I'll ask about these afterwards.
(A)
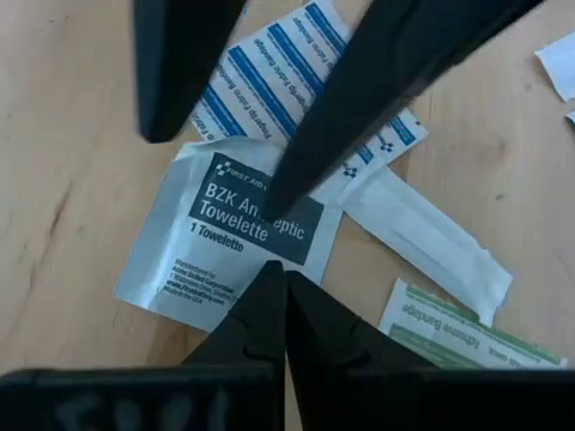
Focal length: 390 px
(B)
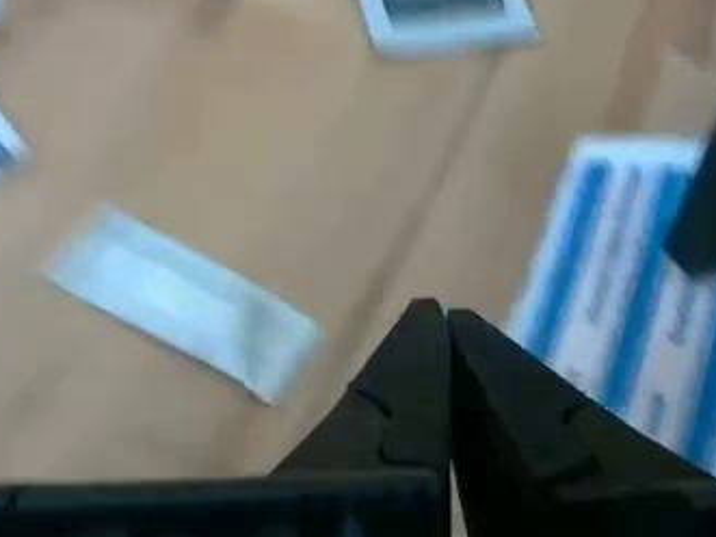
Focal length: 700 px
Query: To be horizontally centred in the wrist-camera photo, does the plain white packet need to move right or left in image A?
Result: left
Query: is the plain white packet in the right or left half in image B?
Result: left
